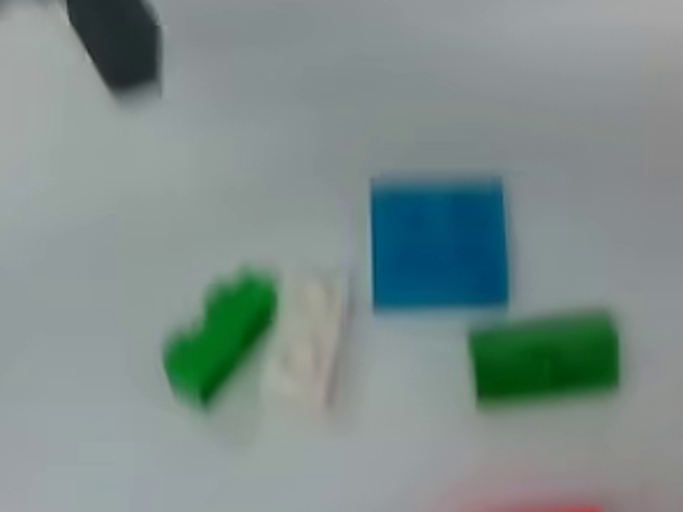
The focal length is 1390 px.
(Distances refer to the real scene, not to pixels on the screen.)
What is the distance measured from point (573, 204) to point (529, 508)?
3.15 inches

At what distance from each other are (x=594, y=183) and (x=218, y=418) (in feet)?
0.359

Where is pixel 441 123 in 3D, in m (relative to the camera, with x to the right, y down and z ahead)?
(0.025, -0.034, 0.363)

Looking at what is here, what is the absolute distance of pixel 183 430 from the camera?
0.322 meters

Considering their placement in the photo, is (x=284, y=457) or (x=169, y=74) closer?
(x=284, y=457)

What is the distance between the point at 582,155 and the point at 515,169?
1.7 cm

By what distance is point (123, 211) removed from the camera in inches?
13.93

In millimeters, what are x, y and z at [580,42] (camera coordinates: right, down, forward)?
(61, -55, 374)

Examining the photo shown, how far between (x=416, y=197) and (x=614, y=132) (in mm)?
55

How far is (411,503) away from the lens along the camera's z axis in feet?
1.020

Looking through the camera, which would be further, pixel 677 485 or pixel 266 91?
pixel 266 91

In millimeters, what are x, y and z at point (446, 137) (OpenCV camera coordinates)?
(26, -30, 361)

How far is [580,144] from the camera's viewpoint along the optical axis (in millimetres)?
358

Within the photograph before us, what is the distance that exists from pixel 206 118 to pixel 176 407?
83 mm

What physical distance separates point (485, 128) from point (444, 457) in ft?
0.299

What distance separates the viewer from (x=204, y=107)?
0.369m

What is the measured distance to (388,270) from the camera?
0.331 metres

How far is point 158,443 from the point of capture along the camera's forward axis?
1.051 feet

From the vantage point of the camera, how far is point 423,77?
37.1cm

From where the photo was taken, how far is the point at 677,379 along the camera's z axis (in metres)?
0.324
